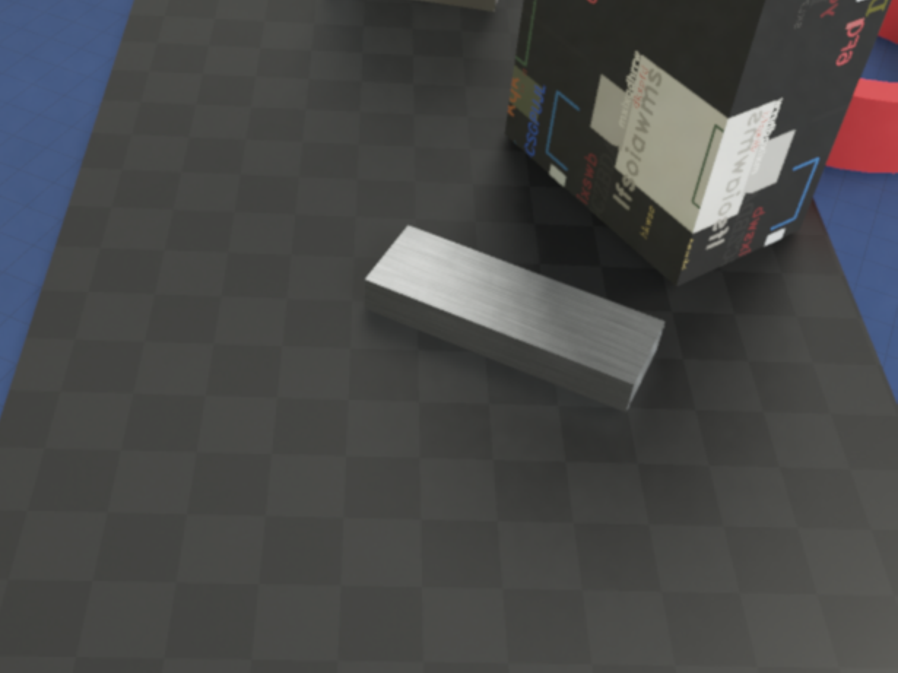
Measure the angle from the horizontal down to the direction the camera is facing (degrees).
46
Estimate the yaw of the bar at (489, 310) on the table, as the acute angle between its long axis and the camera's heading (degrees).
69
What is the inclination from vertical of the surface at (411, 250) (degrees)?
90
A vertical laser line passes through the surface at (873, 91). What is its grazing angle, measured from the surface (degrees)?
89
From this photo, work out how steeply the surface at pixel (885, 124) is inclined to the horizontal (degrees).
90
